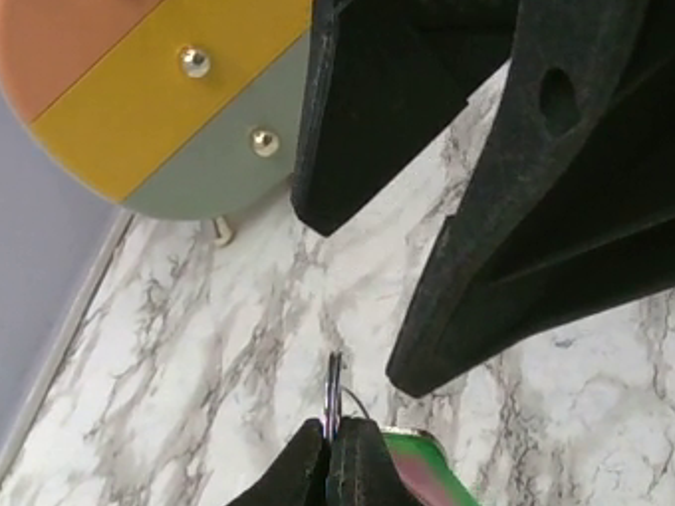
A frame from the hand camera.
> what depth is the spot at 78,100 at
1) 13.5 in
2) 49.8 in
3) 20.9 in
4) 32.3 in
3
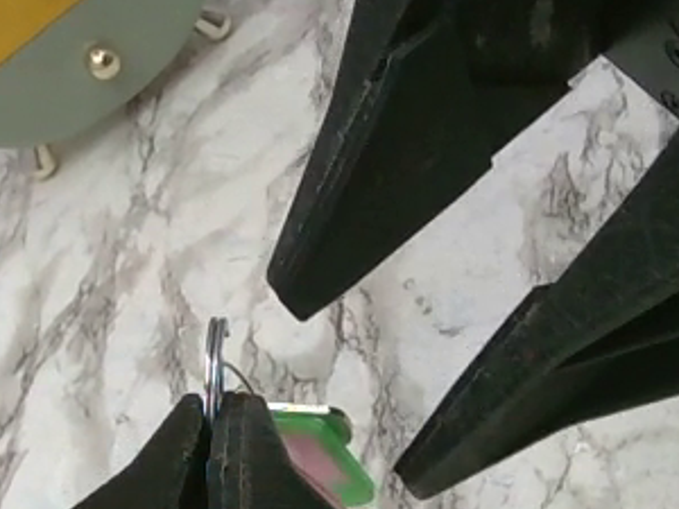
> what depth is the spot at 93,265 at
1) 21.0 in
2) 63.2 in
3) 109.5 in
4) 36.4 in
1
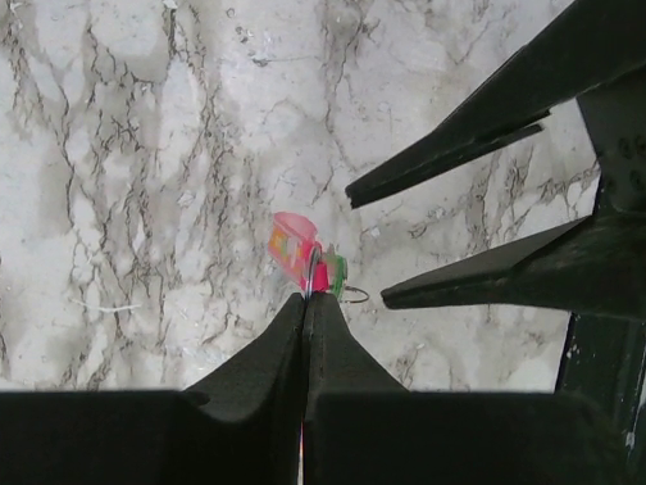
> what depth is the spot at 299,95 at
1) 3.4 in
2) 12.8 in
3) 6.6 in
2
